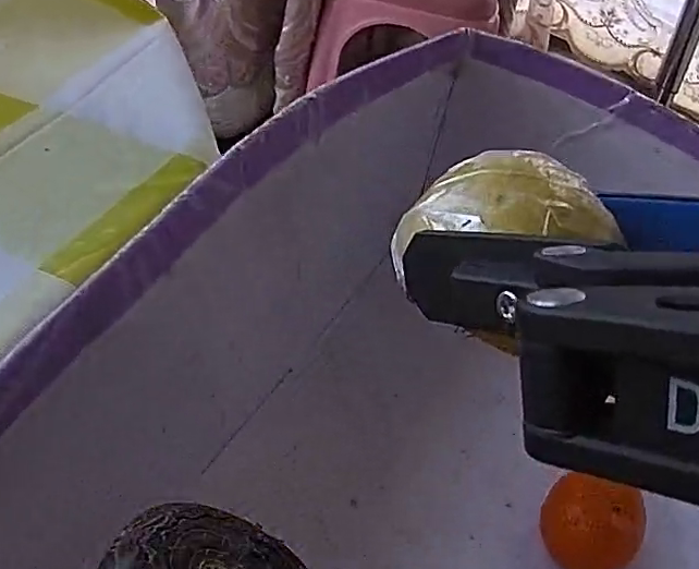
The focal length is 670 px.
If you measured straight from the spot at pixel 540,129 to the spot at pixel 563,378 with a ruler, what would you get?
1: 0.137m
2: 0.235m
2

Which is further off, the spot at pixel 563,378 or the spot at pixel 548,103?
1: the spot at pixel 548,103
2: the spot at pixel 563,378
1

is the spot at pixel 28,558 further away than 0.058m from cam
1: Yes
2: No
1

